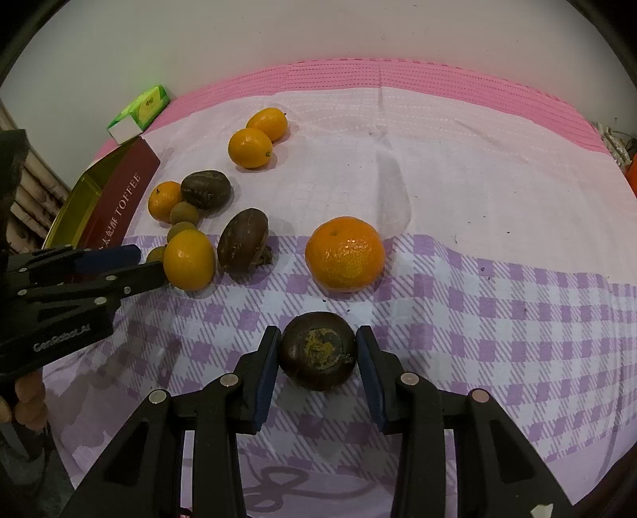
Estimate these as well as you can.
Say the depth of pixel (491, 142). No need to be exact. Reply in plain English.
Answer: Approximately 17 cm.
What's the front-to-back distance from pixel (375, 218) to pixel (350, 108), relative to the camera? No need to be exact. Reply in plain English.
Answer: Approximately 7 cm.
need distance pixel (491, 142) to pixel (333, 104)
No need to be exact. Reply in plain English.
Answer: Best guess: 18 cm.
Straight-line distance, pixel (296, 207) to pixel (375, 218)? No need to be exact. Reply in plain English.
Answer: Approximately 6 cm.
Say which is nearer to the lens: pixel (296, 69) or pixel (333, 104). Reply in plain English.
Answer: Pixel (333, 104) is closest.
